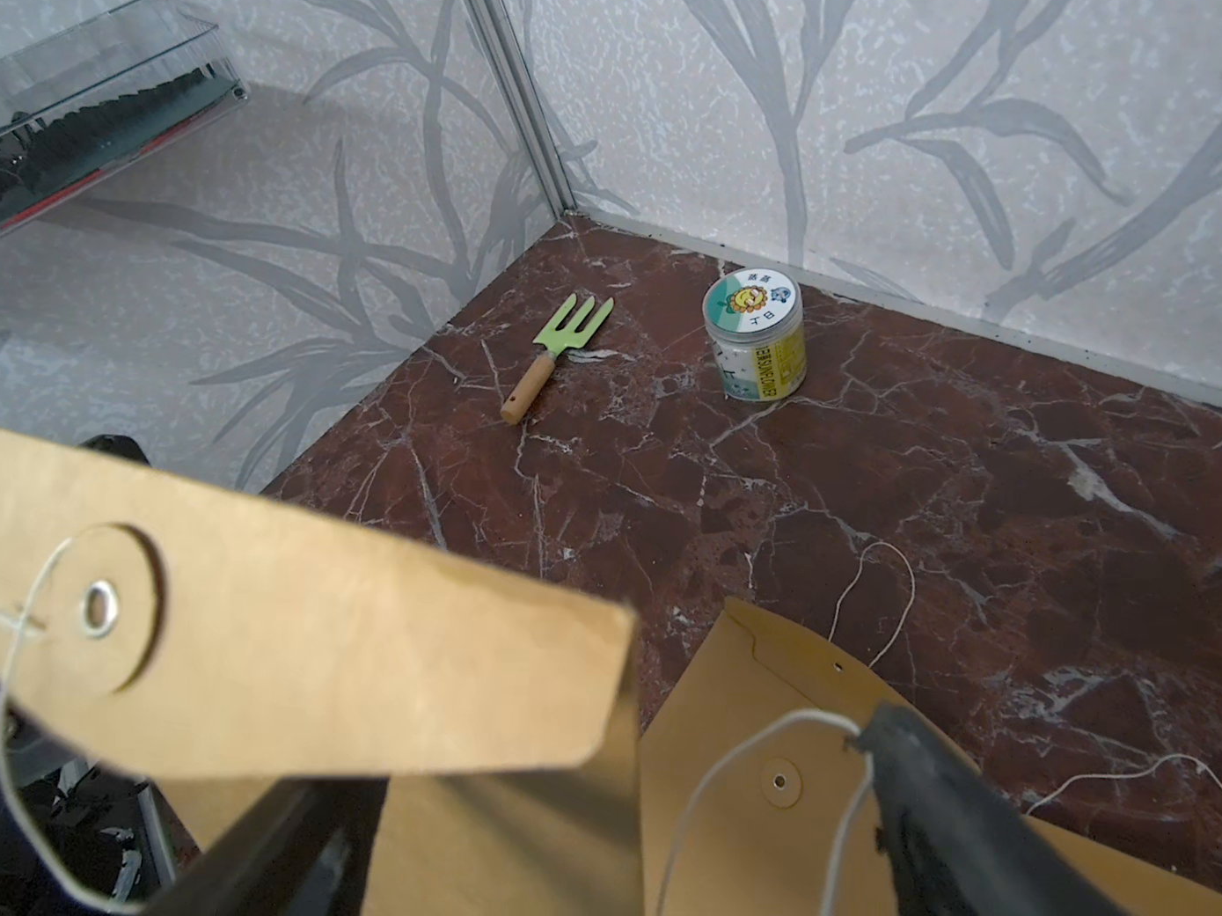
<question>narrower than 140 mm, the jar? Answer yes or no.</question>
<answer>yes</answer>
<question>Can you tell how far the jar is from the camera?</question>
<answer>509 mm</answer>
